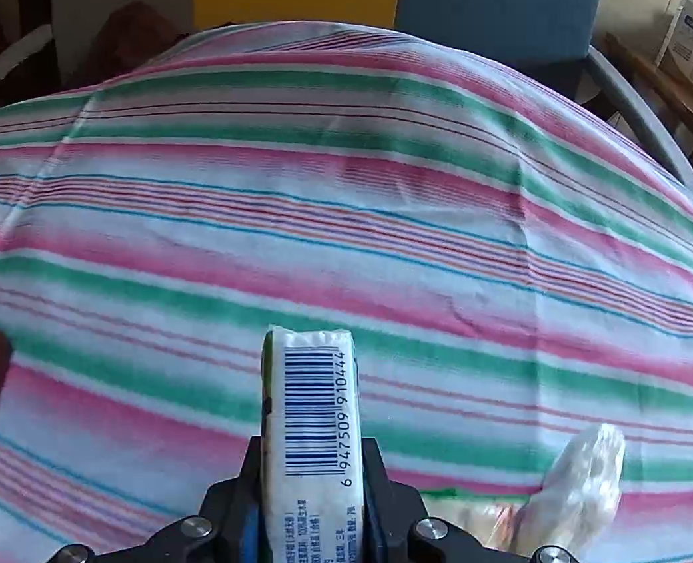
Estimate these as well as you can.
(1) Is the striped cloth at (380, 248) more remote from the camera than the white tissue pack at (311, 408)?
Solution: yes
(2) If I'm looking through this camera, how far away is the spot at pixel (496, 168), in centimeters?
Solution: 25.5 centimeters
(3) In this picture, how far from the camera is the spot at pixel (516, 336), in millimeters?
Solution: 203 millimeters
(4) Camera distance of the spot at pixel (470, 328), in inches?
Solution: 8.0 inches
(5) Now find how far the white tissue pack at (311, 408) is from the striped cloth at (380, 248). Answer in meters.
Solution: 0.151 meters
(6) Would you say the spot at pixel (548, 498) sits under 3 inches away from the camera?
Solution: no
